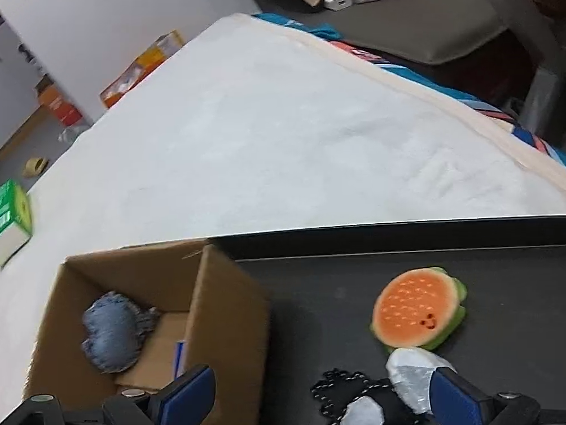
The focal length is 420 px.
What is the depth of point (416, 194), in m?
0.330
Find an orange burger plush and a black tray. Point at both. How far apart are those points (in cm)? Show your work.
Orange burger plush: pixel (420, 308), depth ≈ 25.2 cm
Black tray: pixel (564, 237), depth ≈ 25.9 cm
Difference across the image ≈ 11.9 cm
Depth difference = 25.9 - 25.2 = 0.7 cm
Total distance = √(difference across the image² + depth difference²) = √(11.9² + 0.7²) = 11.9 cm
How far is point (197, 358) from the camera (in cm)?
21.9
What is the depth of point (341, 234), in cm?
30.7
